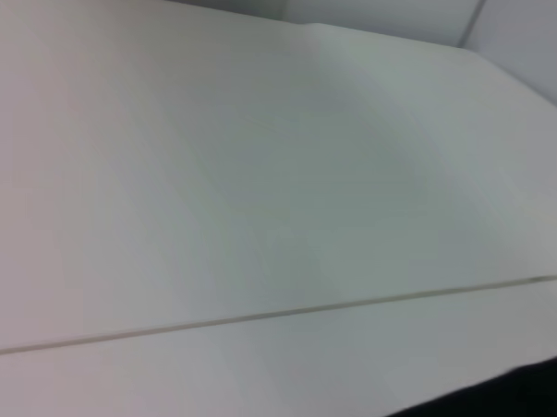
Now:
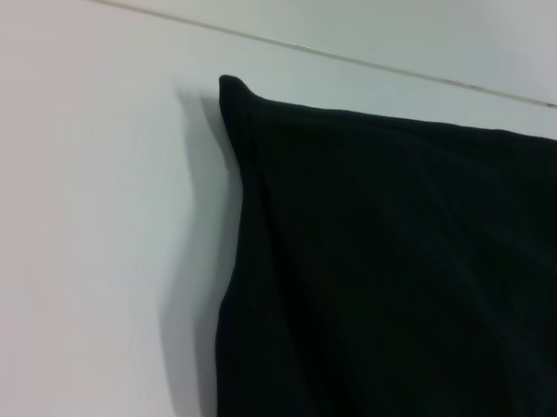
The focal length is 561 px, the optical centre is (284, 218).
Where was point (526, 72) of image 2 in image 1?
[501, 246]
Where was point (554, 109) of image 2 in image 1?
[541, 282]
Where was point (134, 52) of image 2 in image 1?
[64, 403]
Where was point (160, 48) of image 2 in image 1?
[95, 385]
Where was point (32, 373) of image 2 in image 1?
out of view
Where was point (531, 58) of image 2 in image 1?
[502, 225]
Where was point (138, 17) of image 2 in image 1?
[69, 353]
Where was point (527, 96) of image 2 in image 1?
[509, 277]
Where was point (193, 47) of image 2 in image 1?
[133, 367]
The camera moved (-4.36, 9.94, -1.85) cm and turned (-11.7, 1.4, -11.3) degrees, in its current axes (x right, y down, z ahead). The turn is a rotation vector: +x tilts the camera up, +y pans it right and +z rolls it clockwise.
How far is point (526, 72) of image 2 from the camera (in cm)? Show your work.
Match in image 1: (501, 246)
Lens distortion: small
With the camera's turn undone = (501, 246) rotated by (11.7, -1.4, 11.3) degrees = (488, 172)
Shift in y = 172 - 72 = 100 px
Pixels from centre = 172 - 218 = -46 px
Depth = (focal length * move down - pixels from centre * move ahead) / shift = (561 * 9.94 - (-46) * (-1.85)) / 100 = (5576.34 - 85.1) / 100 = 5491.24 / 100 = 54.9 cm
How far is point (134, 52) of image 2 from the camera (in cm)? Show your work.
Match in image 1: (64, 403)
Lens distortion: small
With the camera's turn undone = (64, 403) rotated by (11.7, -1.4, 11.3) degrees = (36, 238)
Shift in y = 238 - 52 = 186 px
Pixels from centre = 238 - 218 = 20 px
Depth = (focal length * move down - pixels from centre * move ahead) / shift = (561 * 9.94 - 20 * (-1.85)) / 186 = (5576.34 - (-37)) / 186 = 5613.34 / 186 = 30.2 cm
